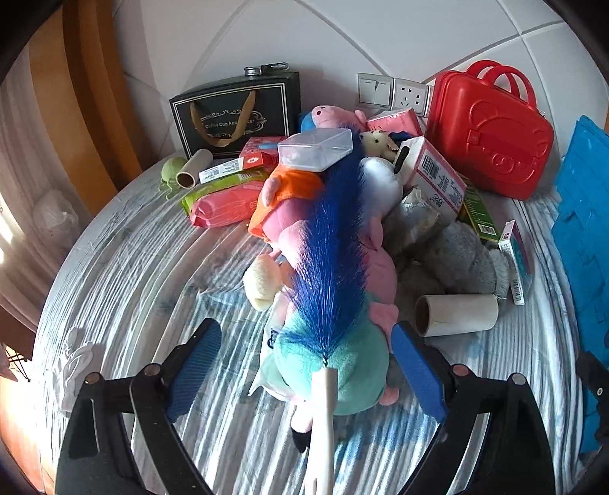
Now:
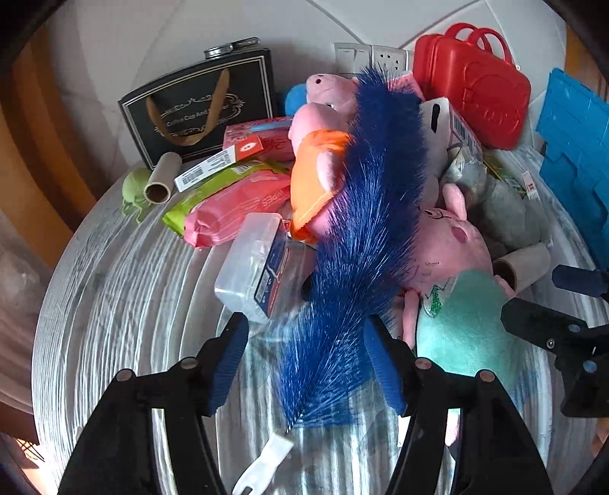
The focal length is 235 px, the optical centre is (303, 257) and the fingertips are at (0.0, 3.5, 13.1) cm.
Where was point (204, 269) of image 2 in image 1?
[195, 242]
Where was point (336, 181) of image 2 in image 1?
[272, 200]
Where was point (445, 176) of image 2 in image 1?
[394, 212]
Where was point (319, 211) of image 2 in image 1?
[264, 219]
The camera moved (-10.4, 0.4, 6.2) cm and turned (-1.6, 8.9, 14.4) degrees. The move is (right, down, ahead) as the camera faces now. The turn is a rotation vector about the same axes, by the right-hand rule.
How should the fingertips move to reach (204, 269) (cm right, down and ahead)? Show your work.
Same point in image 1: (195, 242)
Lens distortion: too large to triangulate
Depth by eye ≈ 22.8 cm
Right of the camera ≈ -10.3 cm
Down from the camera ≈ 1.2 cm
From the fingertips = (right, down, depth) - fingertips = (-10.3, 1.2, 22.8) - (0.0, 3.5, 13.1) = (-10.3, -2.3, 9.7) cm
If I closed now, would that point be between the fingertips? no
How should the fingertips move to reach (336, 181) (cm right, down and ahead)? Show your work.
Same point in image 1: (272, 200)
Lens distortion: small
Without the rotation = (272, 200) rotated by (1.6, -8.9, -14.4) degrees = (219, 205)
Disparity in x = 219 - 336 = -117 px
Pixels from centre = 219 - 303 = -84 px
Depth = (focal length * move right - pixels from centre * move ahead) / disparity = (235 * (-10.4) - (-84) * 6.2) / (-117) = (-2444 - (-520.8)) / (-117) = -1923.2 / (-117) = 16.4 cm
Right of the camera ≈ 2.4 cm
Down from the camera ≈ -5.5 cm
From the fingertips = (right, down, depth) - fingertips = (2.4, -5.5, 16.4) - (0.0, 3.5, 13.1) = (2.4, -9.0, 3.3) cm
If I closed now, would that point be between the fingertips? no
